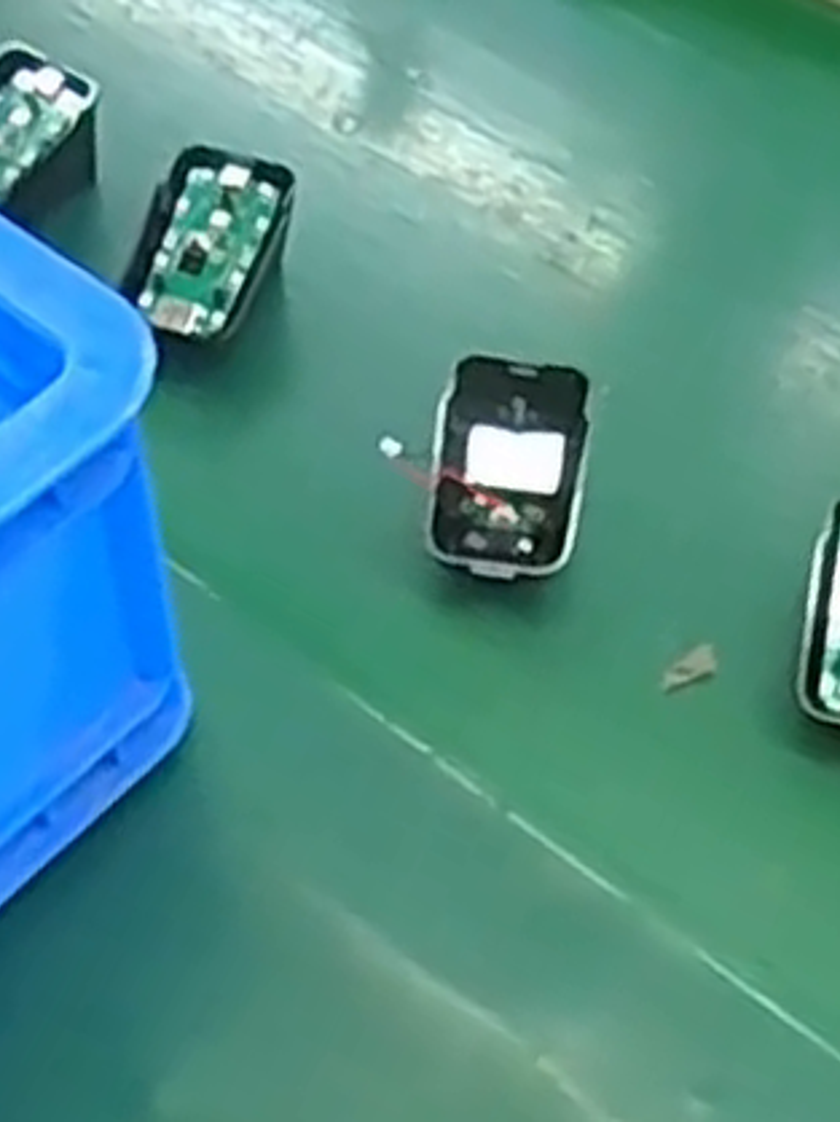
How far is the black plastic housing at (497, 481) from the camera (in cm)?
51.2
